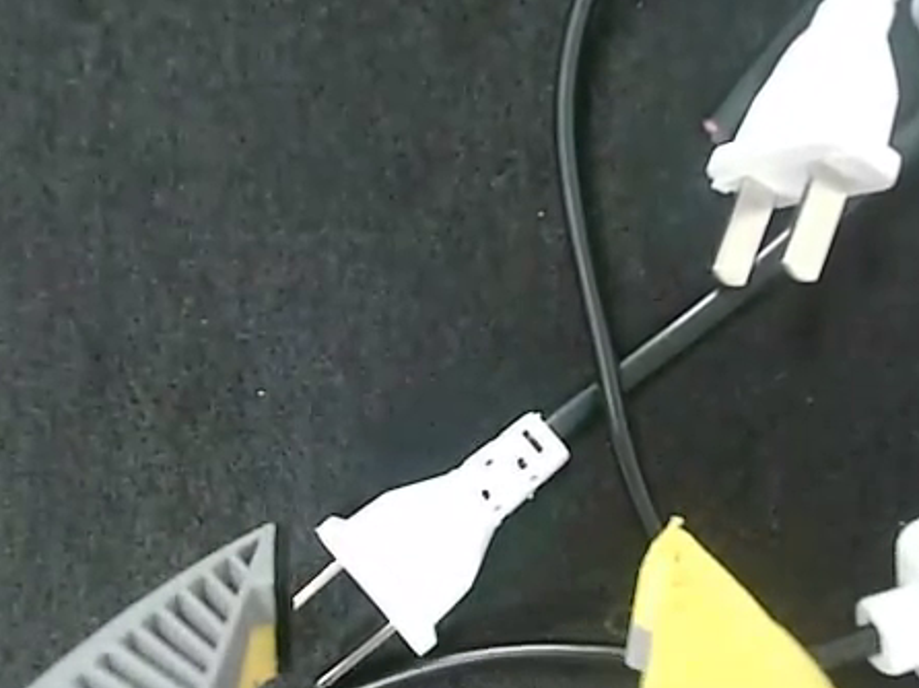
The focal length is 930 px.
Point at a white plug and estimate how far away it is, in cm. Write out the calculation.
Location: (812, 145)
Edge pixels: (772, 75), (898, 156)
Apparent span = sqrt((898 - 772)^2 + (156 - 75)^2) = 150 px
Real span: about 2.0 cm
Distance from the camera = focal length * real span / apparent span = 930 * 2.0 / 150 = 12.4 cm
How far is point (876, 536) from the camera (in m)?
0.15
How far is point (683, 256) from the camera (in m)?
0.14
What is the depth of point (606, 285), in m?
0.15
